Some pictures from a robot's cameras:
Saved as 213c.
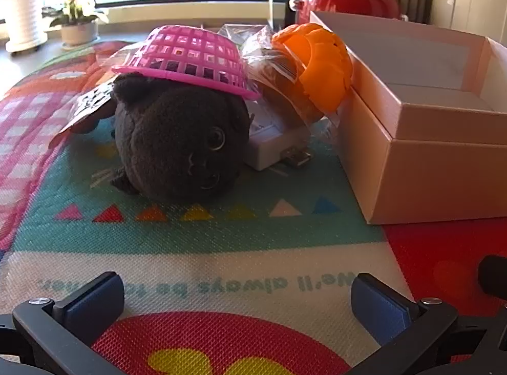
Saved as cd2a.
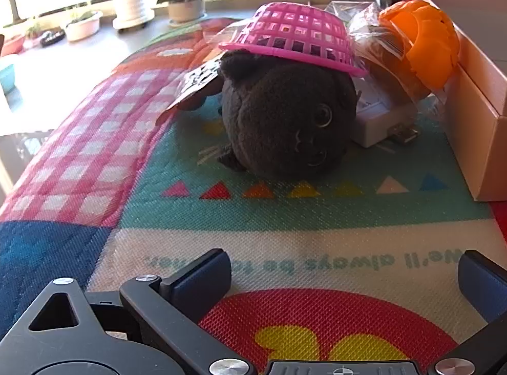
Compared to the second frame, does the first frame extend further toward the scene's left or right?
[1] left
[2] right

2

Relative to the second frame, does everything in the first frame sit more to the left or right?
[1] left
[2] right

1

